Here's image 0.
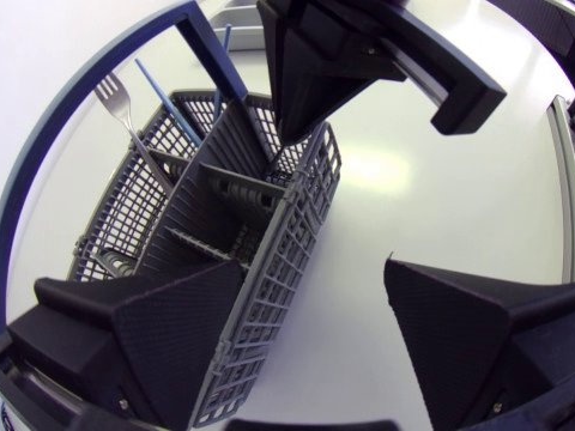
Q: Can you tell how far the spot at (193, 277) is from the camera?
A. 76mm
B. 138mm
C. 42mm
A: A
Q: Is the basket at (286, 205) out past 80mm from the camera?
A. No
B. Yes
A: B
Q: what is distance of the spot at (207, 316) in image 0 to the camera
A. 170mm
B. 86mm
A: B
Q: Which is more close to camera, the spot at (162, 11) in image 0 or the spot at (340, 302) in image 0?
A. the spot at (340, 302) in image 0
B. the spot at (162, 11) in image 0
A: B
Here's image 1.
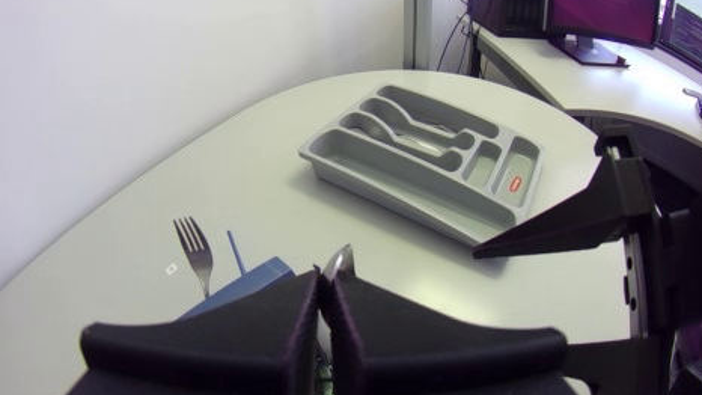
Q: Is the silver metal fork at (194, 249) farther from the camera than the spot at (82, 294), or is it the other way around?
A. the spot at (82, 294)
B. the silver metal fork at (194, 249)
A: A
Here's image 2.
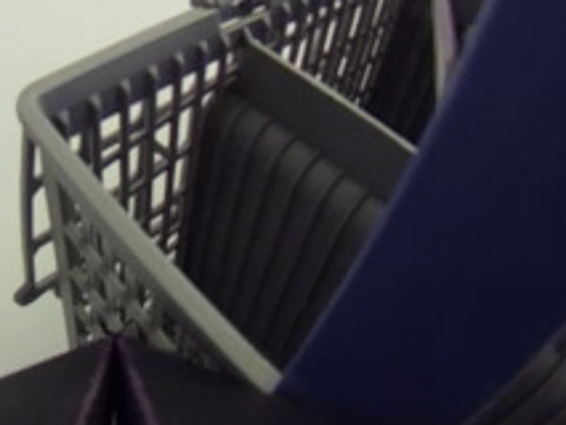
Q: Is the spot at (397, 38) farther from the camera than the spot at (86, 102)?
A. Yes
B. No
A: A
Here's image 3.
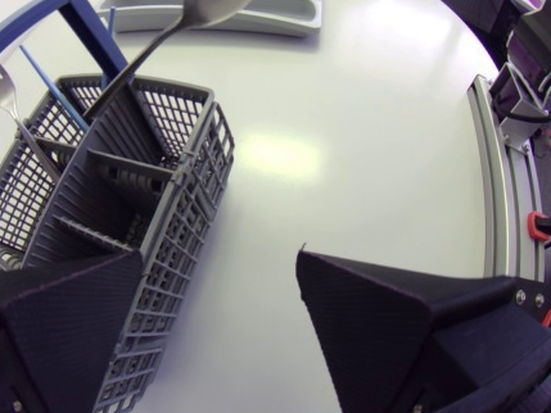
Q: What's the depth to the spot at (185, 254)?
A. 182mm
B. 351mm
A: A
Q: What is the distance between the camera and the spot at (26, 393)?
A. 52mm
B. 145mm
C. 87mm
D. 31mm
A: D
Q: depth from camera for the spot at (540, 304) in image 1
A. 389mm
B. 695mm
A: A
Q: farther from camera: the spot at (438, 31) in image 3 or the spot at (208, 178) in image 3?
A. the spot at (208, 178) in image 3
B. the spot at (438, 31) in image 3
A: B
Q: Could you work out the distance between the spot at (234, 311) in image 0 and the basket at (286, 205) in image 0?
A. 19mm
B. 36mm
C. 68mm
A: C
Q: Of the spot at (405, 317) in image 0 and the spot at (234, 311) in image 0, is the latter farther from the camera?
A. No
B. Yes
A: B
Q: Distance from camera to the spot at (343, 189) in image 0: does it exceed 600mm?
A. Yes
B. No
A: B
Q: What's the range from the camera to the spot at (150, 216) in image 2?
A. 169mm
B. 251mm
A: A
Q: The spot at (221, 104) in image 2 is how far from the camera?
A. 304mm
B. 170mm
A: B
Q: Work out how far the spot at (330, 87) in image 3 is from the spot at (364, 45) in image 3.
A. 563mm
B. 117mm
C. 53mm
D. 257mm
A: B
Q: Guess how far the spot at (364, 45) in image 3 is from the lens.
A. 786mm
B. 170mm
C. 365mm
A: C
